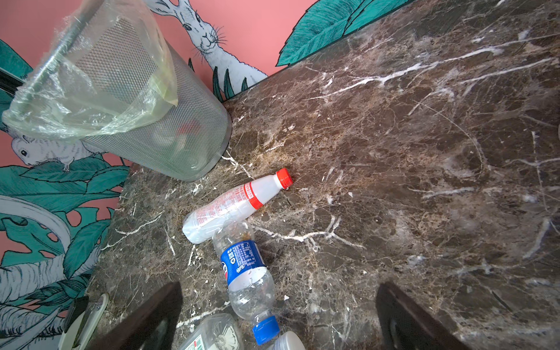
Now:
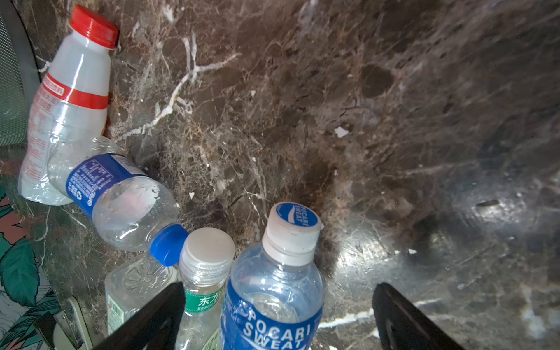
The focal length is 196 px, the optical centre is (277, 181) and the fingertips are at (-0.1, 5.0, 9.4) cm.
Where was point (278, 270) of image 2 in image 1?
out of view
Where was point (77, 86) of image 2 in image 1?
[257, 195]
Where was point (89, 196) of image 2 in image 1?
[240, 266]
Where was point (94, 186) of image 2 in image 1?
[245, 262]
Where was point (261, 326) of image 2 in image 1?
out of view
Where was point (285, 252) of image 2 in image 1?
out of view
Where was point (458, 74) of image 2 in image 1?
out of view
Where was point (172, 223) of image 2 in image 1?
[266, 309]
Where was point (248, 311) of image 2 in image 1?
out of view
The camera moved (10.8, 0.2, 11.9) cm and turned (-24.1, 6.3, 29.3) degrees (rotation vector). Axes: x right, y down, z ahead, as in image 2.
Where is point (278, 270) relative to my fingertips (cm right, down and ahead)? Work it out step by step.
In image 1: out of view, so can't triangulate
Estimated depth: about 10.8 cm
Right of the camera: about 0.0 cm
Down from the camera: about 4.6 cm
From the fingertips = (right, down, depth) - fingertips = (0.0, 4.6, 10.8) - (-0.1, 5.0, 9.4) = (0.1, -0.4, 1.4) cm
Between the fingers? maybe
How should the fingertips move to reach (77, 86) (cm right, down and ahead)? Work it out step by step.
In image 1: (257, 195)
Lens distortion: small
Without the rotation = (257, 195) rotated by (24.1, -6.3, -29.3) degrees = (222, 128)
Disparity in x = 222 - 77 = 145 px
Pixels from centre = 222 - 277 = -55 px
Depth = (focal length * move right - pixels from centre * move ahead) / disparity = (196 * 10.8 - (-55) * 11.9) / 145 = (2116.8 - (-654.5)) / 145 = 2771.3 / 145 = 19.1 cm
Right of the camera: about -19.5 cm
Down from the camera: about -8.7 cm
From the fingertips = (right, down, depth) - fingertips = (-19.5, -8.7, 19.1) - (-0.1, 5.0, 9.4) = (-19.4, -13.7, 9.7) cm
Between the fingers? no
